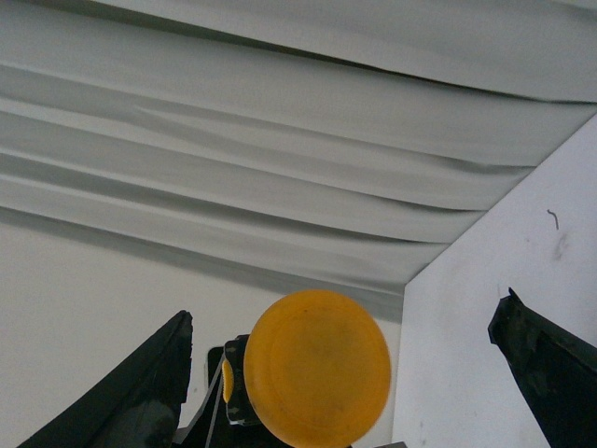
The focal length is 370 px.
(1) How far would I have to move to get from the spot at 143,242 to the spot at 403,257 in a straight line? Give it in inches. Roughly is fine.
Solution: 22 inches
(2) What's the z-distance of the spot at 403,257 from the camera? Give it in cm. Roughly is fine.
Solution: 71 centimetres
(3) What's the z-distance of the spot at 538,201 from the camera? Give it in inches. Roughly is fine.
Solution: 17 inches
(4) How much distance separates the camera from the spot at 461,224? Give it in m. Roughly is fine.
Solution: 0.60 metres
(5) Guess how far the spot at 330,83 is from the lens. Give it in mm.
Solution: 375 millimetres
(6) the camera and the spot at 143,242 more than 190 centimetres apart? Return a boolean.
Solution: false
